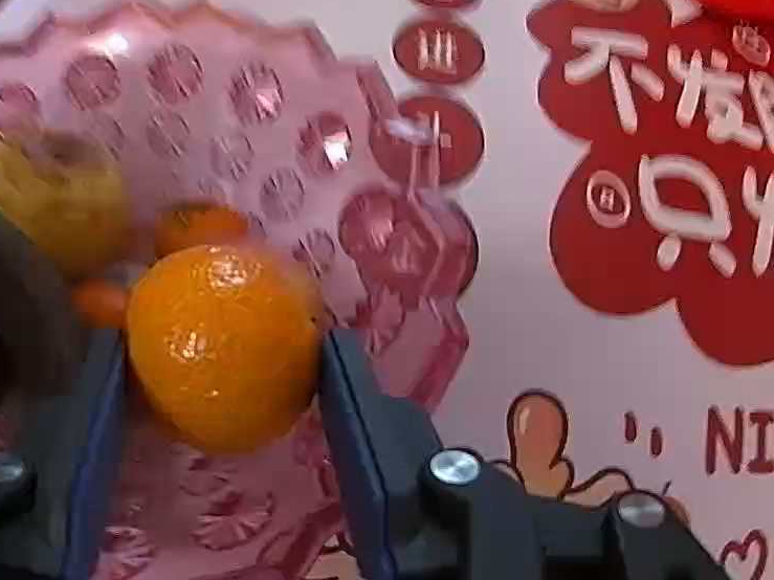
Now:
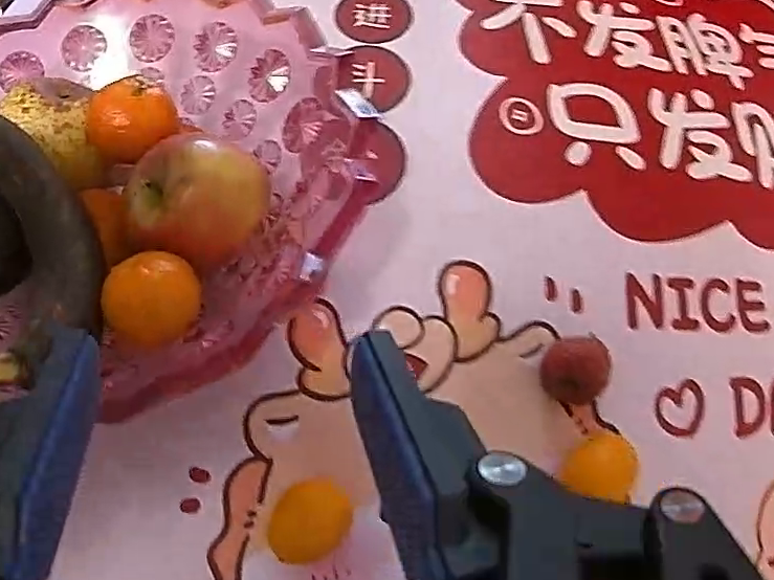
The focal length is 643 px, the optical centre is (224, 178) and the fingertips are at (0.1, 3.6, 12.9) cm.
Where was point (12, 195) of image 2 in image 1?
out of view
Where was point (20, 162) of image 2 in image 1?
out of view
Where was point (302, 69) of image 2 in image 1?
[366, 141]
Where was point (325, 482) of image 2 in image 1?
out of view
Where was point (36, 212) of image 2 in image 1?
[18, 318]
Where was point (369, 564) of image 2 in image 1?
out of view
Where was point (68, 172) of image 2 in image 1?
[61, 262]
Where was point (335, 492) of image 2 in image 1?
out of view
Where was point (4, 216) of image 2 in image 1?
out of view
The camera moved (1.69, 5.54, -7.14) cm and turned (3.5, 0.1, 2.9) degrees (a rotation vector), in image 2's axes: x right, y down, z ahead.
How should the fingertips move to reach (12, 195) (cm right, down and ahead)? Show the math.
Match in image 1: out of view, so can't triangulate
Depth by eye ≈ 28.0 cm
Right of the camera ≈ -9.6 cm
Down from the camera ≈ 0.7 cm
From the fingertips = (right, down, depth) - fingertips = (-9.6, 0.7, 28.0) - (0.1, 3.6, 12.9) = (-9.7, -2.9, 15.1) cm
Would the fingertips close on that exact spot? no
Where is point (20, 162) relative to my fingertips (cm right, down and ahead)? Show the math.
Match in image 1: out of view, so can't triangulate
Depth by eye ≈ 27.8 cm
Right of the camera ≈ -9.1 cm
Down from the camera ≈ -0.7 cm
From the fingertips = (right, down, depth) - fingertips = (-9.1, -0.7, 27.8) - (0.1, 3.6, 12.9) = (-9.2, -4.3, 14.9) cm
Would the fingertips close on that exact spot? no
